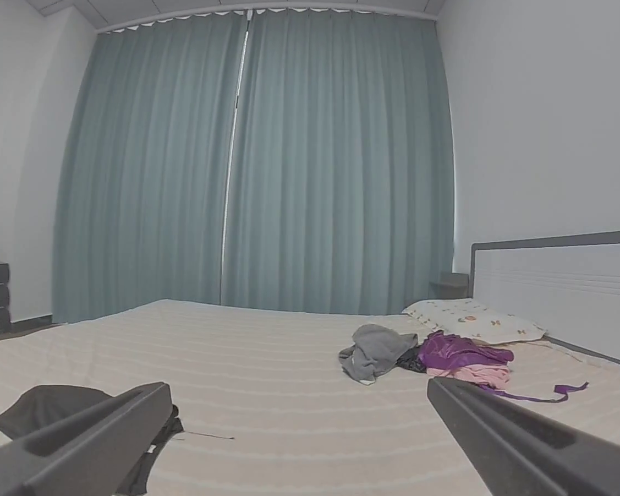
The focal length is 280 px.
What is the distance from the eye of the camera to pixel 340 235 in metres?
1.982

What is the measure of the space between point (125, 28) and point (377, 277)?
3314 millimetres

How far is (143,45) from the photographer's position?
2.039 m

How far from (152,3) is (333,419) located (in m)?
3.220

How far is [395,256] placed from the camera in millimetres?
1992

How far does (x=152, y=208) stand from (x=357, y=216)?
60.36 inches

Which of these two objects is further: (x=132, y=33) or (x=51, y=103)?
(x=132, y=33)

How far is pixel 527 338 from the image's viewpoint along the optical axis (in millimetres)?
997

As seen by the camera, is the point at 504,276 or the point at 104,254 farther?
the point at 104,254

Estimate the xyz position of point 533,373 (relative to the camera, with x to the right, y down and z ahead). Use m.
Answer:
(0.688, 0.382, 0.706)

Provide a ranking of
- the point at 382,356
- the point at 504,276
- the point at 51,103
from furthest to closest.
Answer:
the point at 51,103 → the point at 504,276 → the point at 382,356

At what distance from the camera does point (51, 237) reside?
6.316 feet

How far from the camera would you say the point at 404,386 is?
2.303 ft

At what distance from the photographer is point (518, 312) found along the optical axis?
121.4 centimetres

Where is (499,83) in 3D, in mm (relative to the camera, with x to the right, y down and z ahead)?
(1122, -946, 1354)

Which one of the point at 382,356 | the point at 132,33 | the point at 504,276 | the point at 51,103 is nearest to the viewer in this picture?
the point at 382,356

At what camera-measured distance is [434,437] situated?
0.464 meters

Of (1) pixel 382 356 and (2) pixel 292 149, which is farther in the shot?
(2) pixel 292 149

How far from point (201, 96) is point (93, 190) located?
3.951ft

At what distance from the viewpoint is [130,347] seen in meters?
0.794

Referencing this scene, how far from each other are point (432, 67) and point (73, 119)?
3.224 m

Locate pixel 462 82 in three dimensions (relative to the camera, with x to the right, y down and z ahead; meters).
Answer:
(1.140, -1.206, 1.793)

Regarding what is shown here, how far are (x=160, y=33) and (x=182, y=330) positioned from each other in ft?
8.737
